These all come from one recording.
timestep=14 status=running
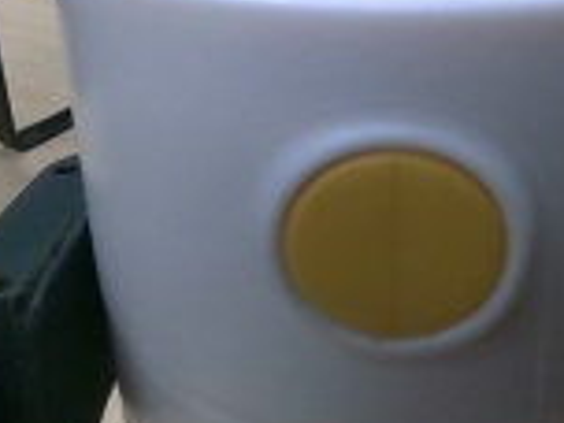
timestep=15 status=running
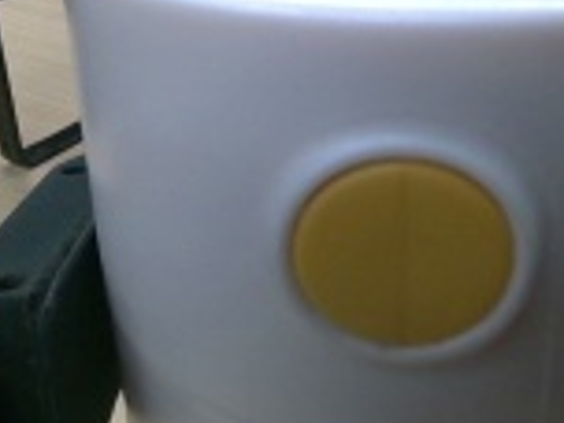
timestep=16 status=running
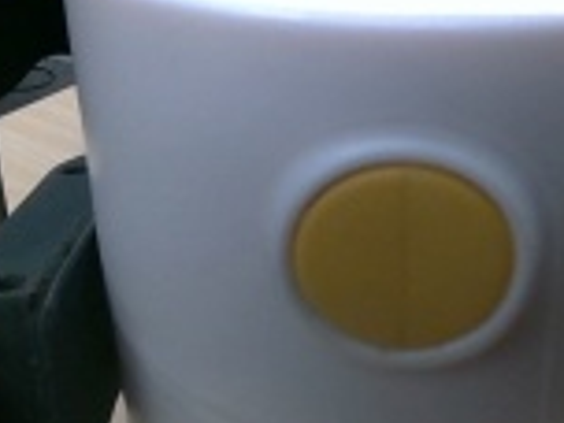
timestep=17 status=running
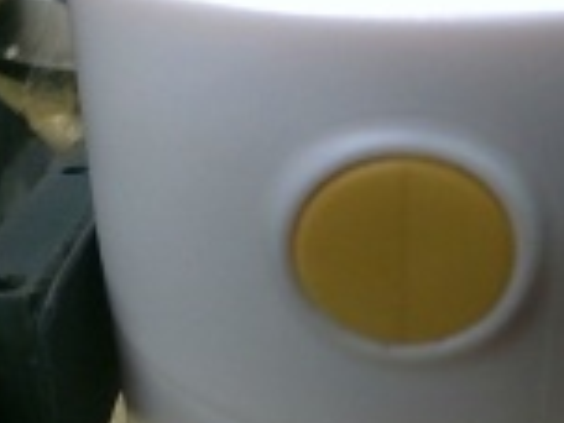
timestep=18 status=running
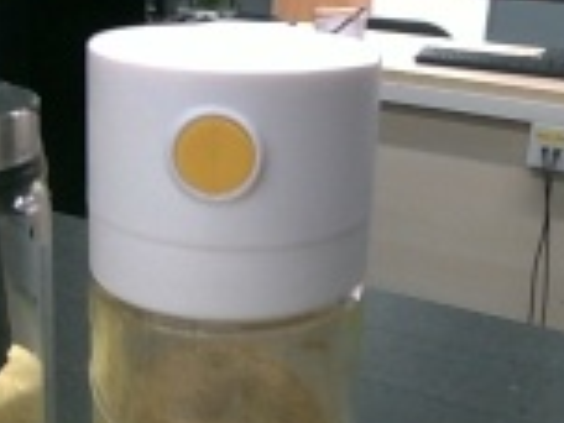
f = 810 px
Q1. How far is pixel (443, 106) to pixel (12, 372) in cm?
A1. 137.4 cm or so.

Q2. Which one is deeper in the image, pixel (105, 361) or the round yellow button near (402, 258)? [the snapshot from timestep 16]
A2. I think pixel (105, 361).

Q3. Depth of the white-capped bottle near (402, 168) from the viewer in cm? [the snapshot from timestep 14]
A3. Its depth is about 5.4 cm.

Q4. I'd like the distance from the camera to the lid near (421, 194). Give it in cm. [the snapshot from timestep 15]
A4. 5.4 cm or so.

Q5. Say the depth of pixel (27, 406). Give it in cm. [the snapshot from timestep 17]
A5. The depth is 7.3 cm.

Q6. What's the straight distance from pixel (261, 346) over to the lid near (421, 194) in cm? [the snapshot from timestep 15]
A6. roughly 1.9 cm

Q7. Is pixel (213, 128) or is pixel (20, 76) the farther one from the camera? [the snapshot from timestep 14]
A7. That's pixel (20, 76).

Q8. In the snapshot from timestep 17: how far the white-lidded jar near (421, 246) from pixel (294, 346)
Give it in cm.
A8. They're about 1.3 cm apart.

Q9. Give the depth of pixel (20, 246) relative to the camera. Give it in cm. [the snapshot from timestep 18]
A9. About 21.1 cm from the camera.

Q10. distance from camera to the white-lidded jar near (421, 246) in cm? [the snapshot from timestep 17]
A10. The depth is 5.6 cm.

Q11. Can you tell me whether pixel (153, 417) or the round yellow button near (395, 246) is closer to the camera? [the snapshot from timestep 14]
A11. Pretty sure it's the round yellow button near (395, 246).

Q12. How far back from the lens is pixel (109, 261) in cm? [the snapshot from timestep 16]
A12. Looks like 7.4 cm.

